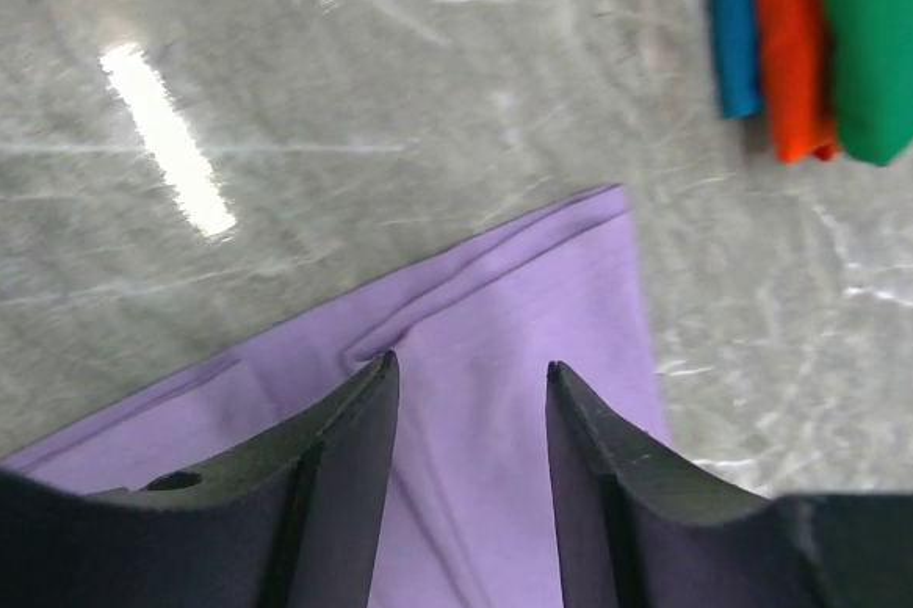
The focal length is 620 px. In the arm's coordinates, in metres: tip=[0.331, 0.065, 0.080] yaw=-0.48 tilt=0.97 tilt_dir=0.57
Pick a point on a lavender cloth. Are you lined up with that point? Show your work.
Lavender cloth: pixel (475, 318)
Where the gripper would land, going straight down: (363, 338)
Error right in the picture ~ 0.043 m
Error up in the picture ~ 0.004 m
Picture right, in the arm's axes = (cos(yaw), sin(yaw)) = (cos(-0.48), sin(-0.48)) = (0.887, -0.462)
Picture up, in the arm's axes = (-sin(yaw), cos(yaw)) = (0.462, 0.887)
Move = error right * picture right + error up * picture up = 0.043 * (0.887, -0.462) + 0.004 * (0.462, 0.887) = (0.040, -0.016) m
New position = tip + move = (0.331, 0.065) + (0.040, -0.016) = (0.371, 0.049) m
Distance to move = sqrt(0.040**2 + (-0.016)**2) = 0.043 m
Lined up (within 0.02 m)? 0.043 >= 0.02, so no
